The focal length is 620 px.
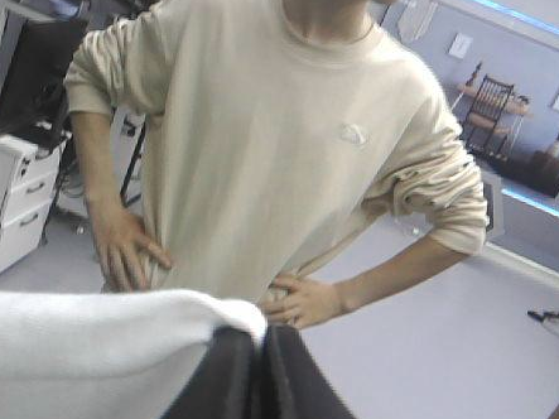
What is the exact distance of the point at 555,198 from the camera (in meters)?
4.504

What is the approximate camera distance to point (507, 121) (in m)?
4.427

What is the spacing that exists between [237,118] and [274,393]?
0.770 meters

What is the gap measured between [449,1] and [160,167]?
387.1cm

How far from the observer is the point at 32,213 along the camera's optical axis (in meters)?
2.536

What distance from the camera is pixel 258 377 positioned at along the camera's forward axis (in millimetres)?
104

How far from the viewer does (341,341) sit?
3074mm

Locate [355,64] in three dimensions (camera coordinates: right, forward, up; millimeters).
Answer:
(101, 841, 194)

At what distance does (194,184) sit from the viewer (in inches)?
35.21

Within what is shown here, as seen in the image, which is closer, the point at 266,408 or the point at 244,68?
the point at 266,408

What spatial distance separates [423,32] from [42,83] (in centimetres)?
292.0

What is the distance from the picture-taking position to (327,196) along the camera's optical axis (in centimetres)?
87.7

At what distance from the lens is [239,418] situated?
8.6 centimetres

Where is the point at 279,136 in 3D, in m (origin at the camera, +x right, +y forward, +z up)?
(0.000, 0.852, 0.099)

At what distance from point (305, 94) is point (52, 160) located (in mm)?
1896

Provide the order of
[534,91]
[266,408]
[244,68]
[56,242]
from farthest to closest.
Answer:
[534,91] → [56,242] → [244,68] → [266,408]

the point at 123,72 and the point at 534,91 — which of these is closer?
the point at 123,72

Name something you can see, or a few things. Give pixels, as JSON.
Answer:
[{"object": "T-shirt", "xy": [0, 398]}]
